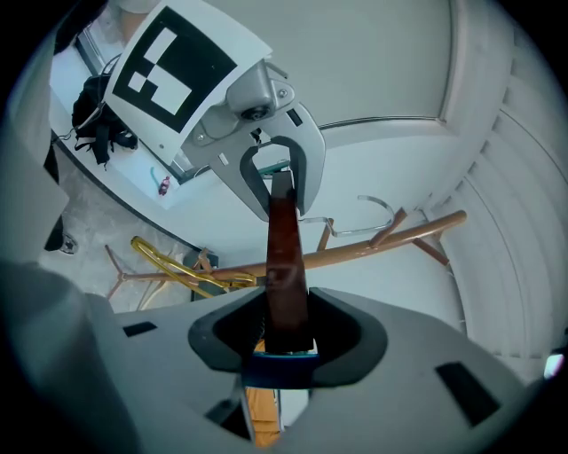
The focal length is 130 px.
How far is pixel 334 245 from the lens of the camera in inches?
56.81

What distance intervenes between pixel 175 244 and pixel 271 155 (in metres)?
1.244

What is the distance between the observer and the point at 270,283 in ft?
0.342

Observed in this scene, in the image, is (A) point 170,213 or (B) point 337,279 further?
(B) point 337,279

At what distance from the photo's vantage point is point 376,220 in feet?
4.480

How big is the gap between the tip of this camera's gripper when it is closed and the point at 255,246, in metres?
1.436

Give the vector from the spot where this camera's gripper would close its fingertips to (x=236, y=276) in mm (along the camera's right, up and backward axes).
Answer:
(-111, -70, -182)

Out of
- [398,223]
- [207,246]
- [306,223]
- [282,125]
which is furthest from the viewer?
[207,246]

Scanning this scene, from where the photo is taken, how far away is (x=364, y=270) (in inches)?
47.83

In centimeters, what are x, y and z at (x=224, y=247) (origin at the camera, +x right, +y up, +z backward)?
(-70.6, -27.8, -142.0)

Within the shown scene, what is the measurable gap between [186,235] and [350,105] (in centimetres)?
164.2

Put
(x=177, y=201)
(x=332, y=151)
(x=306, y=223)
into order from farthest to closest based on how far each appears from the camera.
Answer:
(x=306, y=223) > (x=177, y=201) > (x=332, y=151)

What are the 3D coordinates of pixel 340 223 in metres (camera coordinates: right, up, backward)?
(0.524, 0.002, -1.282)

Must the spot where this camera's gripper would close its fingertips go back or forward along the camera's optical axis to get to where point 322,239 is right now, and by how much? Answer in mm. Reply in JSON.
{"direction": "forward", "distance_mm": 188}

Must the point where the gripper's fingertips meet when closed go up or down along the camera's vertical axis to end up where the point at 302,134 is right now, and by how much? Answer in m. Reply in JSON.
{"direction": "up", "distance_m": 0.122}

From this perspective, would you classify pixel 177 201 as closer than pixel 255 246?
Yes

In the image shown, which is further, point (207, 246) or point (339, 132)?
point (207, 246)

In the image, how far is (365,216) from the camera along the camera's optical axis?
1.250m

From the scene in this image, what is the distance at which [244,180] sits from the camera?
0.397ft

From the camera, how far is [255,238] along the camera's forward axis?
1306 mm

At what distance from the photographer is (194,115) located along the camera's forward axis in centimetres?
6.0

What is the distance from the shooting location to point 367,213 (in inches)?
47.10

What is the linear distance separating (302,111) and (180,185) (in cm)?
120.6

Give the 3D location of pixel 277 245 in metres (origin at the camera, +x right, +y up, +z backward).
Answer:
(-0.009, -0.020, -0.119)

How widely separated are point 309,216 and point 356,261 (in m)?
0.721

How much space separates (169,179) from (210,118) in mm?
1146

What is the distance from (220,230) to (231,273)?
949 millimetres
